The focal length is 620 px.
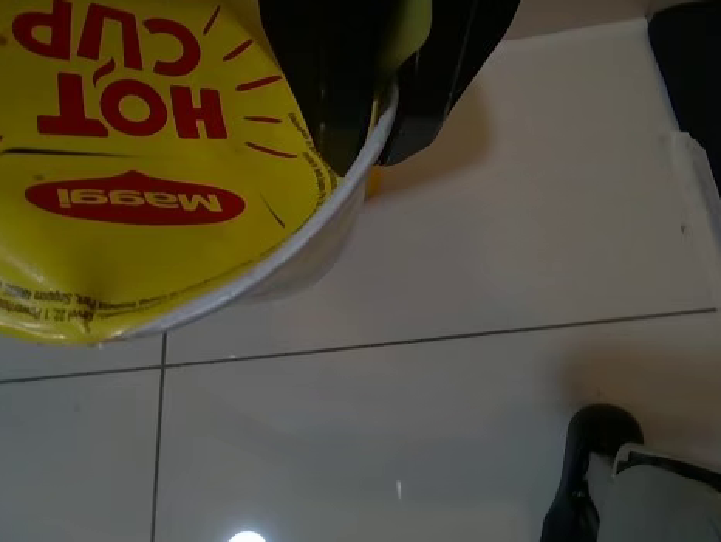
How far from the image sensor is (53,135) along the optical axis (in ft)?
0.354

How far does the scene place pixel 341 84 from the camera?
0.256 ft

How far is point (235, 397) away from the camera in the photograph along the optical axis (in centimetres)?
59.9

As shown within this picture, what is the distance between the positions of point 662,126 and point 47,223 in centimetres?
67.2

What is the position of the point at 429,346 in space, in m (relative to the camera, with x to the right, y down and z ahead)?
(0.065, 0.071, 0.598)

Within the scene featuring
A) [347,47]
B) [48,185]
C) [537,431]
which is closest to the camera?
[347,47]

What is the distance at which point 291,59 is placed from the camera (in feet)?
0.248

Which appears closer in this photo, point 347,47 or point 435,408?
point 347,47

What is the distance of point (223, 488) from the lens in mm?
575

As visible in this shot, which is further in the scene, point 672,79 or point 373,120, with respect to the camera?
point 672,79

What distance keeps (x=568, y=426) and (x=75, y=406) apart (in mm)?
485

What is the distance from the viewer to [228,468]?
57.6cm

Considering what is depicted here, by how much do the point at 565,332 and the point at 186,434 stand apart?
0.371m

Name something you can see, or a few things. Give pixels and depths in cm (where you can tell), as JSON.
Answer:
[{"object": "yellow-lidded noodle cup", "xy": [109, 161], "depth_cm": 11.2}, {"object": "tiled floor", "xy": [279, 485]}]

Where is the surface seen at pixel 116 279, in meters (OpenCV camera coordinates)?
(-0.039, 0.001, 0.097)

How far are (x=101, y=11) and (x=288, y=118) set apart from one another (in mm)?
44

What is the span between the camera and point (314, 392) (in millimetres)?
593

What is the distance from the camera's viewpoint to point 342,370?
0.599m
